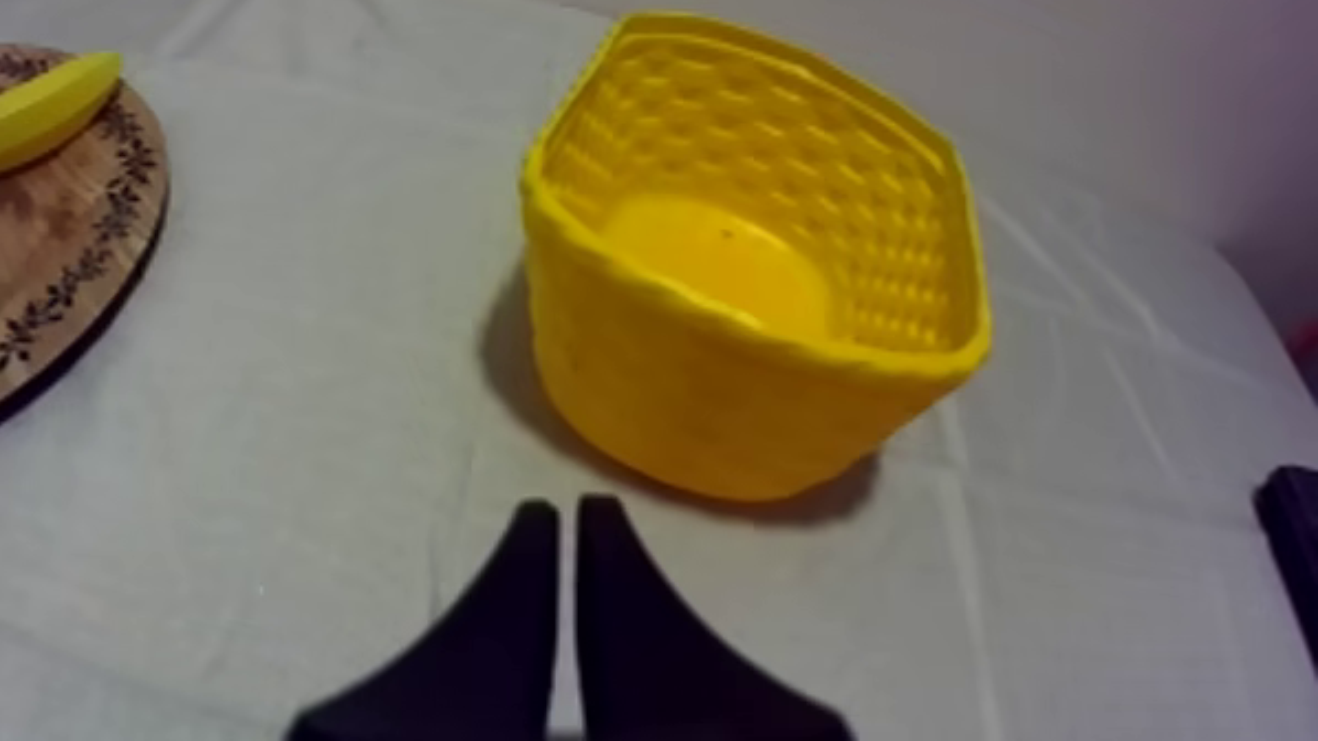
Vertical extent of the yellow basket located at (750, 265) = 10 cm
